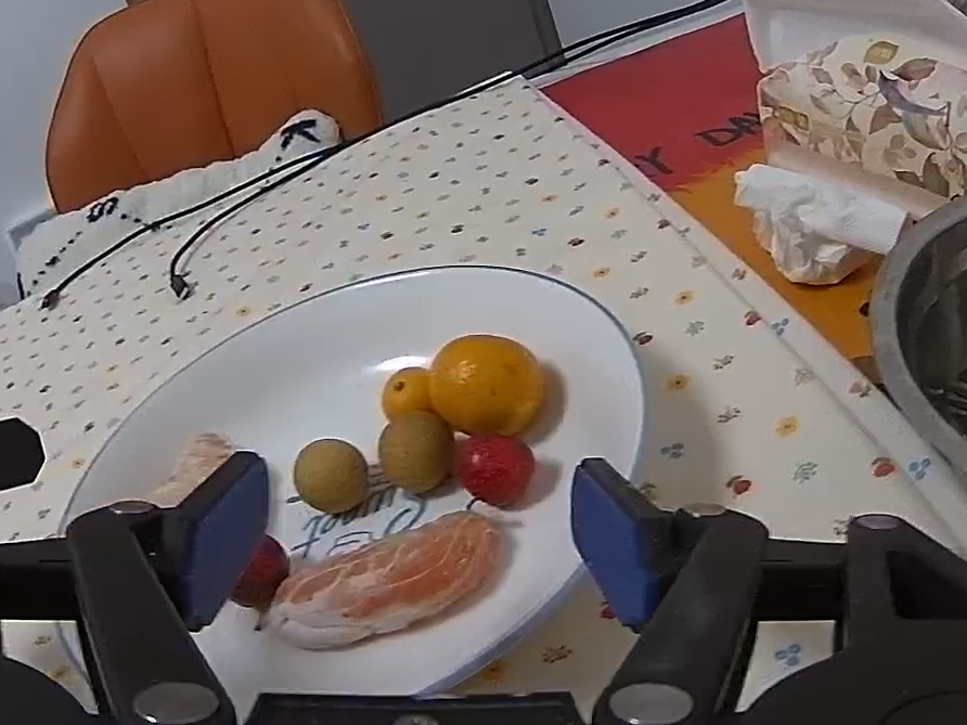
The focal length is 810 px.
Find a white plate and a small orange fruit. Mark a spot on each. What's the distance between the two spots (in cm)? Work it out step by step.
White plate: at (298, 375), depth ~ 32.8 cm
Small orange fruit: at (486, 380), depth ~ 25.6 cm
Offset across the image ~ 7.1 cm
Depth offset = 32.8 - 25.6 = 7.2 cm
Distance = sqrt(offset across the image**2 + depth offset**2) = sqrt(7.1**2 + 7.2**2) = 10.1 cm
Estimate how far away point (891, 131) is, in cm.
28.7
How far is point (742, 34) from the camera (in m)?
0.561
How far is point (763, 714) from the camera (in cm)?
5.2
